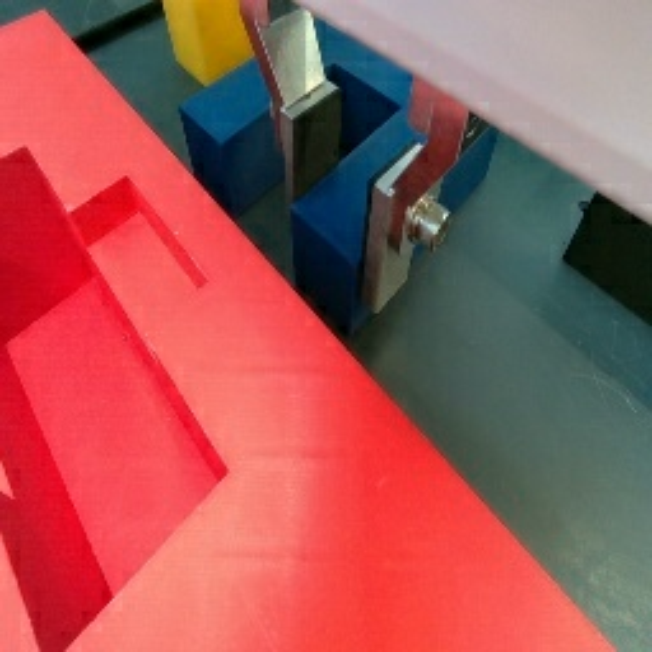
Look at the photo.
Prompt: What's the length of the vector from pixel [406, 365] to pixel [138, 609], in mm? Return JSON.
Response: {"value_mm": 105}

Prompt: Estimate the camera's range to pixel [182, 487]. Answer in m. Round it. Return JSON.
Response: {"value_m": 0.12}

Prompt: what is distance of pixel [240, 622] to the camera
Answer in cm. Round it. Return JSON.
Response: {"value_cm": 6}

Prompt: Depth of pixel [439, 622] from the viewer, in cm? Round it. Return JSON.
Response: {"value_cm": 6}

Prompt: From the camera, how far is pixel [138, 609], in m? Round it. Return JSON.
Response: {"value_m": 0.06}

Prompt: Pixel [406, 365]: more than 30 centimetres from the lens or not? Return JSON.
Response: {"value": false}

